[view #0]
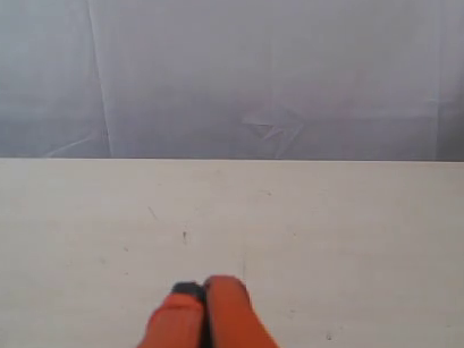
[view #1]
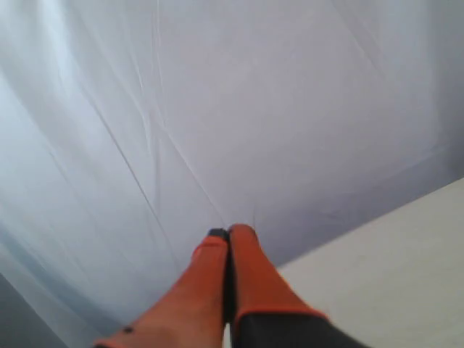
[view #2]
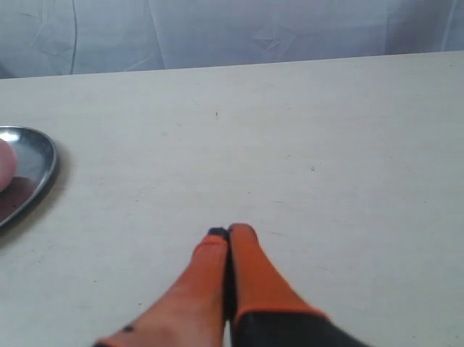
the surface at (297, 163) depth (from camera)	420 mm
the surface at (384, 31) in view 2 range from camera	718 mm
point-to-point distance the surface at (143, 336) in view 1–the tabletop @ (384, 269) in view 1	548 mm
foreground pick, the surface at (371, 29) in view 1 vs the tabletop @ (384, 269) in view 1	the tabletop @ (384, 269) in view 1
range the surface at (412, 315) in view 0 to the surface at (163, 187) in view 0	308 mm
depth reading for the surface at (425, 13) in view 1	664 mm
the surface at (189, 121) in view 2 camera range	519 mm
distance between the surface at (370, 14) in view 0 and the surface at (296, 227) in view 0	326 mm
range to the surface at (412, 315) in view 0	437 mm
